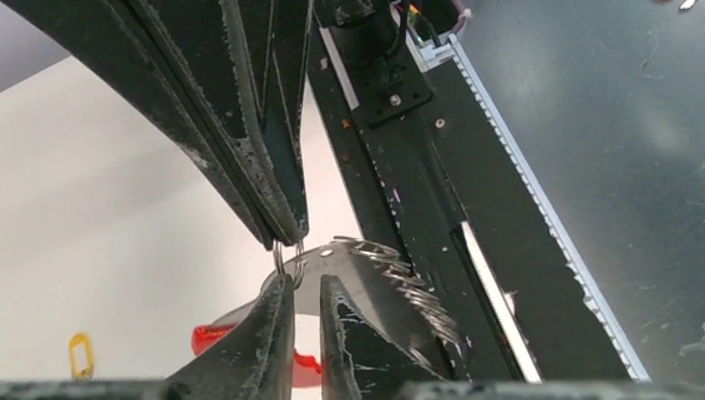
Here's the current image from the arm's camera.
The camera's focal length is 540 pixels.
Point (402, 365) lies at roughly 86 mm from the camera.
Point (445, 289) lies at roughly 465 mm from the camera.
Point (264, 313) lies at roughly 111 mm from the camera.
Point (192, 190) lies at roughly 592 mm from the camera.
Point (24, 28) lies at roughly 776 mm from the camera.
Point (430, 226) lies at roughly 494 mm from the camera.
